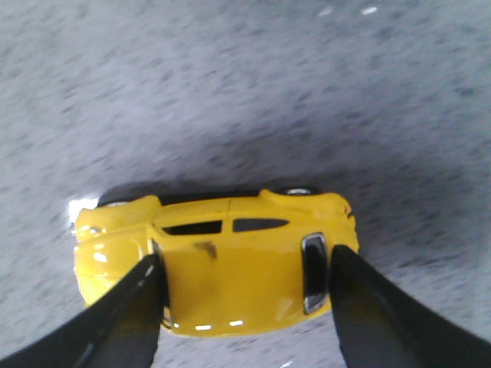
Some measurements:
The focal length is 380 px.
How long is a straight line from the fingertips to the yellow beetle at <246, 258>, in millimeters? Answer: 11 mm
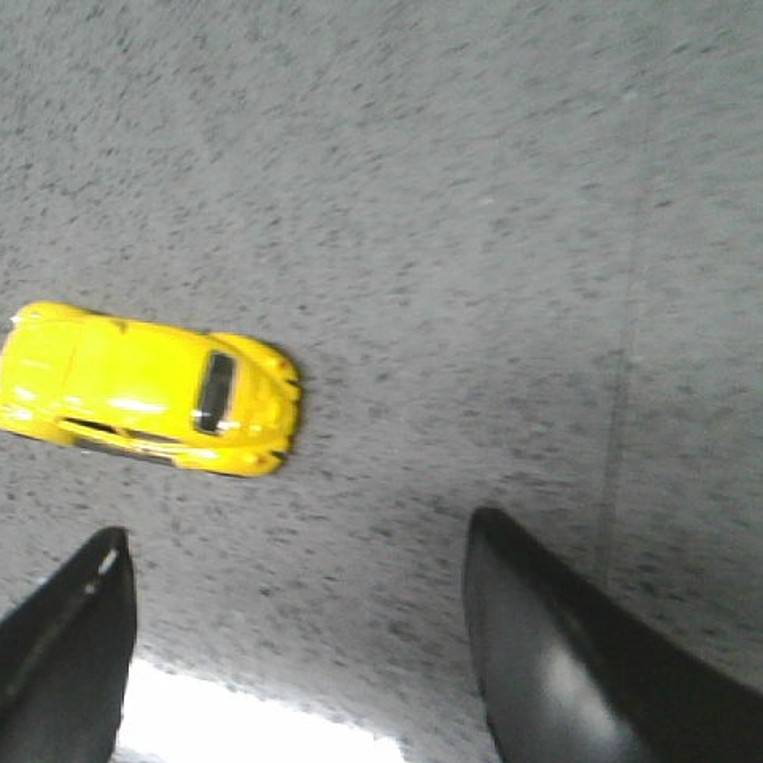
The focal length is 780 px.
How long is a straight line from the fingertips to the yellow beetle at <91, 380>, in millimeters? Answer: 151 mm
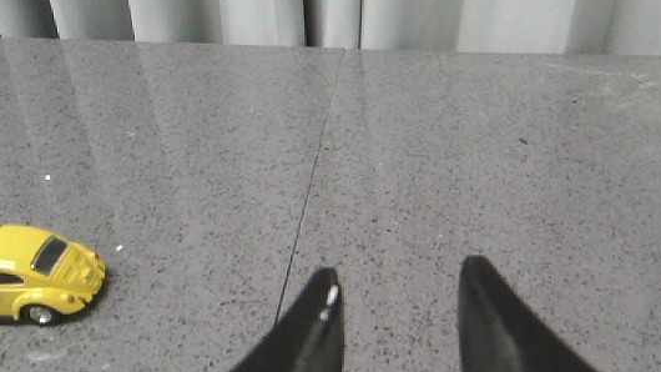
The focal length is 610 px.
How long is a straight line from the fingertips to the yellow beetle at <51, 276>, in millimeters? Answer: 286 mm
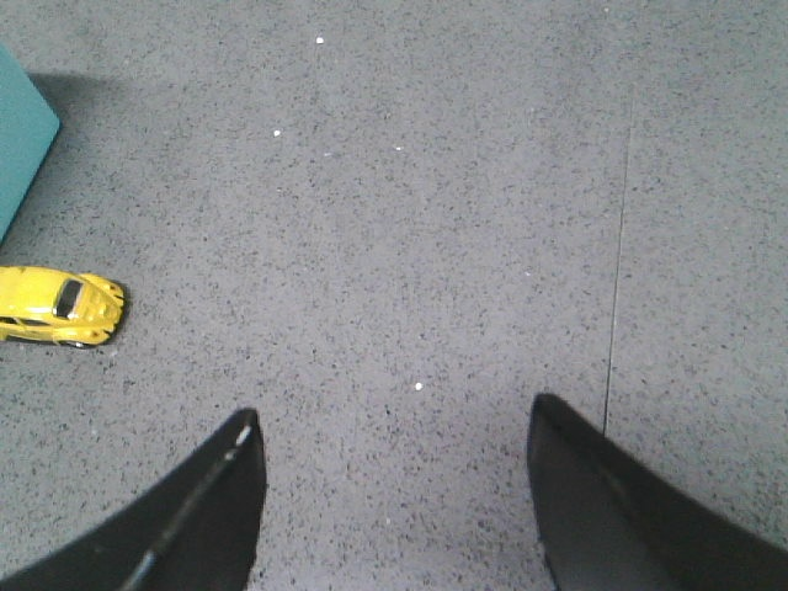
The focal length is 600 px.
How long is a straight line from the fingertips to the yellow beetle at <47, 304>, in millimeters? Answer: 332 mm
